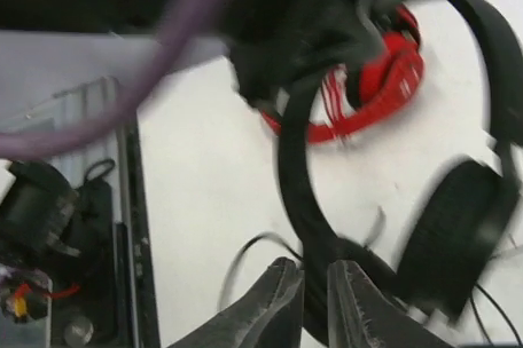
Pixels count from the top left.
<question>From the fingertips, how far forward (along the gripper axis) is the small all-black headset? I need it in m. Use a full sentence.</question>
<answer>The fingertips would draw level with the small all-black headset after a forward move of 0.040m.</answer>
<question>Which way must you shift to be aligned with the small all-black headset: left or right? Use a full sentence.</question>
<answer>To line up with the small all-black headset, the gripper must shift right.</answer>
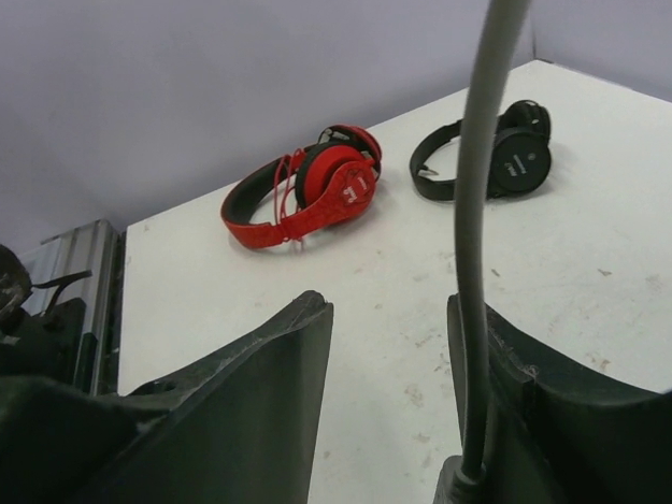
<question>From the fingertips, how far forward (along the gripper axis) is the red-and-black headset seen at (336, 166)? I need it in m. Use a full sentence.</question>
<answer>The fingertips would draw level with the red-and-black headset seen at (336, 166) after a forward move of 0.299m.</answer>
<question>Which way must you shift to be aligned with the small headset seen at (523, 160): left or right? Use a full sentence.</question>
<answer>To line up with the small headset seen at (523, 160), the gripper must shift right.</answer>
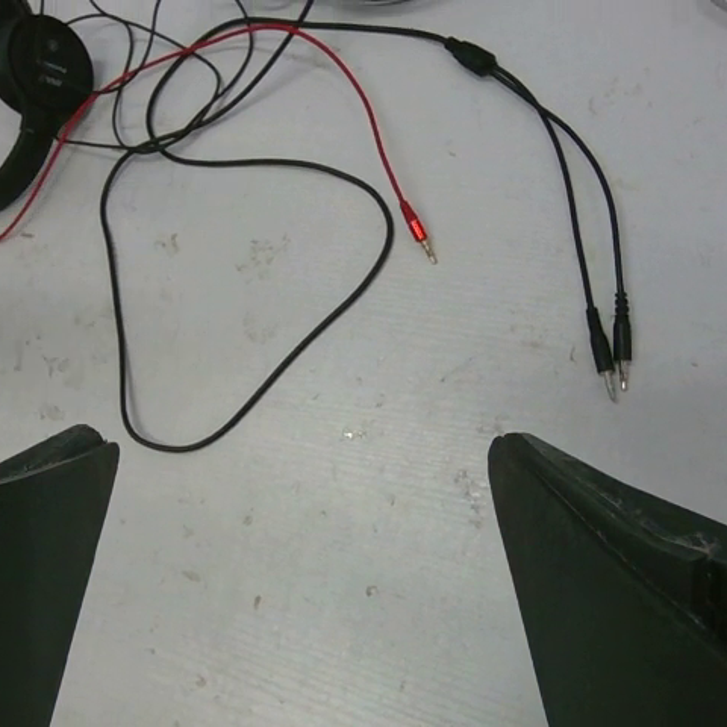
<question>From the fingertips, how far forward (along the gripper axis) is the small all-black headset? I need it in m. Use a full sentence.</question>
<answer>The fingertips would draw level with the small all-black headset after a forward move of 0.369m.</answer>
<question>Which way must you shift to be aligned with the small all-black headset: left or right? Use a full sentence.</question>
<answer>To line up with the small all-black headset, the gripper must shift left.</answer>
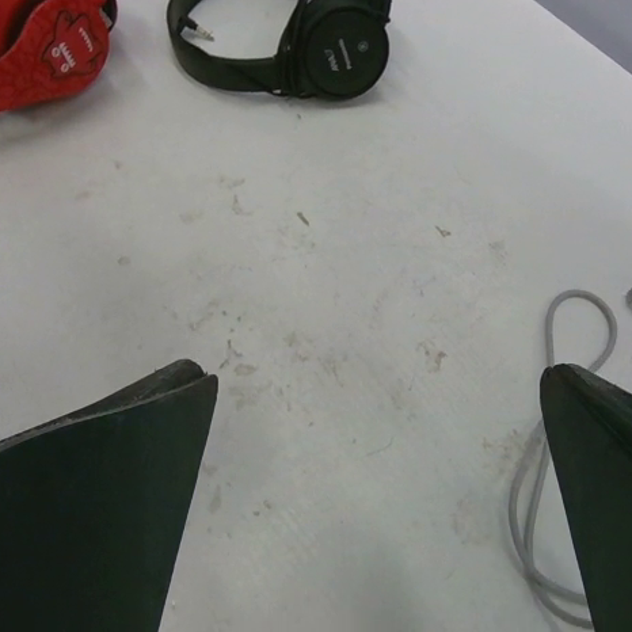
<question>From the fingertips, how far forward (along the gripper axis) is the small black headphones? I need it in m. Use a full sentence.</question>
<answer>The fingertips would draw level with the small black headphones after a forward move of 0.316m.</answer>
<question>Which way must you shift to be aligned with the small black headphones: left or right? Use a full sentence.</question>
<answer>To line up with the small black headphones, the gripper must shift left.</answer>
